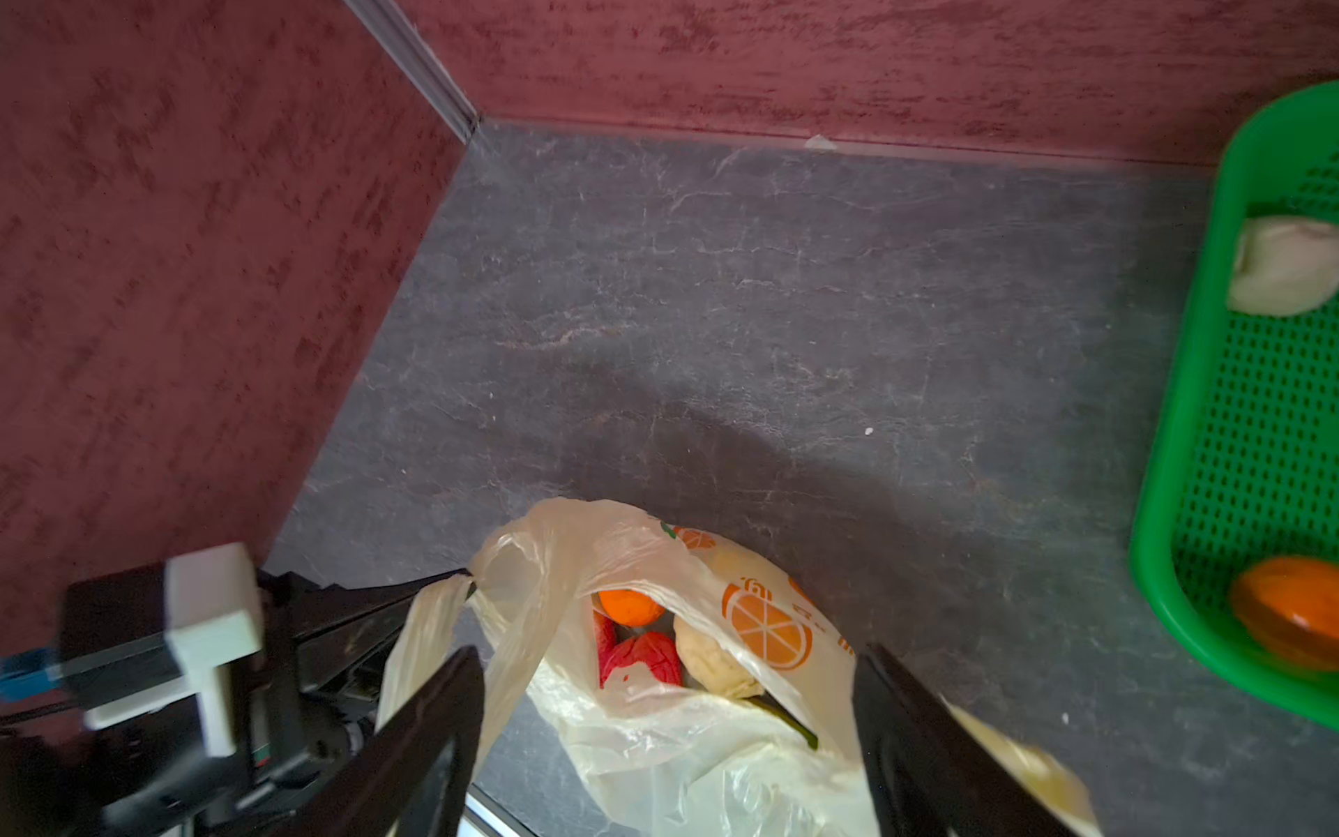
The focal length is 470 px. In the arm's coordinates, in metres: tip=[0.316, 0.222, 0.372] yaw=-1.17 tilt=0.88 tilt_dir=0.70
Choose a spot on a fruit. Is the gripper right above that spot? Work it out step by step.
Fruit: at (708, 660)
Spot straight below the gripper: (778, 619)
Offset right in the image ≈ -0.041 m
Offset up in the image ≈ -0.022 m
Image right, in the arm's axes = (cos(yaw), sin(yaw)) = (cos(-1.17), sin(-1.17)) = (0.390, -0.921)
Image up, in the arm's axes = (-sin(yaw), cos(yaw)) = (0.921, 0.390)
Move = offset right * image right + offset up * image up = -0.041 * (0.390, -0.921) + (-0.022) * (0.921, 0.390) = (-0.036, 0.029) m
New position = tip + move = (0.316, 0.222) + (-0.036, 0.029) = (0.280, 0.251) m
Length of the move = sqrt((-0.036)^2 + 0.029^2) = 0.046 m
Lined up (within 0.02 m)? 0.046 >= 0.02, so no
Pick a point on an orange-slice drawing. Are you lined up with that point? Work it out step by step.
Orange-slice drawing: at (769, 632)
Spot straight below the gripper: (778, 619)
Offset right in the image ≈ -0.004 m
Offset up in the image ≈ -0.007 m
Image right, in the arm's axes = (cos(yaw), sin(yaw)) = (cos(-1.17), sin(-1.17)) = (0.390, -0.921)
Image up, in the arm's axes = (-sin(yaw), cos(yaw)) = (0.921, 0.390)
Move = offset right * image right + offset up * image up = -0.004 * (0.390, -0.921) + (-0.007) * (0.921, 0.390) = (-0.008, 0.001) m
New position = tip + move = (0.316, 0.222) + (-0.008, 0.001) = (0.308, 0.223) m
Length of the move = sqrt((-0.008)^2 + 0.001^2) = 0.008 m
Lined up (within 0.02 m)? 0.008 < 0.02, so yes
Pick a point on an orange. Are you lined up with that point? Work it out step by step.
Orange: at (630, 617)
Spot straight below the gripper: (778, 619)
Offset right in the image ≈ -0.099 m
Offset up in the image ≈ 0.000 m
Image right, in the arm's axes = (cos(yaw), sin(yaw)) = (cos(-1.17), sin(-1.17)) = (0.390, -0.921)
Image up, in the arm's axes = (-sin(yaw), cos(yaw)) = (0.921, 0.390)
Move = offset right * image right + offset up * image up = -0.099 * (0.390, -0.921) + 0.000 * (0.921, 0.390) = (-0.039, 0.091) m
New position = tip + move = (0.316, 0.222) + (-0.039, 0.091) = (0.277, 0.313) m
Length of the move = sqrt((-0.039)^2 + 0.091^2) = 0.099 m
Lined up (within 0.02 m)? 0.099 >= 0.02, so no
